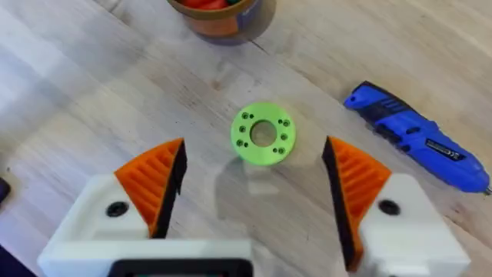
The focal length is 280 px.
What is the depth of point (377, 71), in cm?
41.2
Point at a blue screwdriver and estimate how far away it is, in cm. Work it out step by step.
Position in the image: (419, 146)
Endpoints: (410, 156), (435, 123)
Span in pixels = √((435 − 410)² + (156 − 123)²) = 41 px
True span ≈ 5.3 cm
Depth = focal length × true span ÷ span in pixels = 280 × 5.3 ÷ 41 = 36.2 cm
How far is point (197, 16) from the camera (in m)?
0.335
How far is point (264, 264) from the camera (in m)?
0.383
